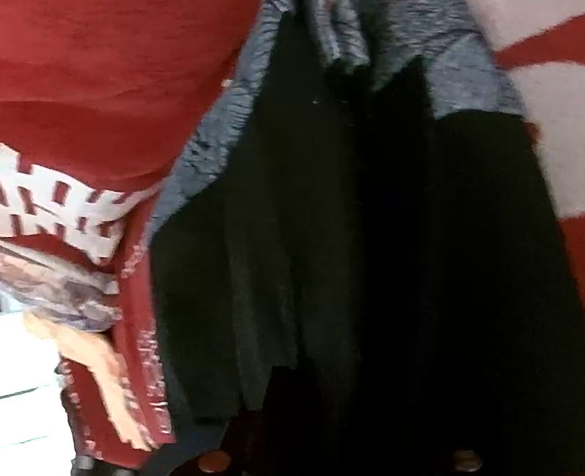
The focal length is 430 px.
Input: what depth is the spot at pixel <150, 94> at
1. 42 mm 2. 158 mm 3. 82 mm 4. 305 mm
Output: 4.
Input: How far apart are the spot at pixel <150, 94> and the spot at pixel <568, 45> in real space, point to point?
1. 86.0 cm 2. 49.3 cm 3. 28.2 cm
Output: 3.
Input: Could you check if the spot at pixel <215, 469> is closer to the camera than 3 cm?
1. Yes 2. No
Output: 2.
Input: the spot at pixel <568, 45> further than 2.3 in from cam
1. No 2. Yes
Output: 2.
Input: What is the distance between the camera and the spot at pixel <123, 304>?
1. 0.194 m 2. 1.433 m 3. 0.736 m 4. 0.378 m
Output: 3.
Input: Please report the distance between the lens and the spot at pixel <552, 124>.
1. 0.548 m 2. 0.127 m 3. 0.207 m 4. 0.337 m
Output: 2.
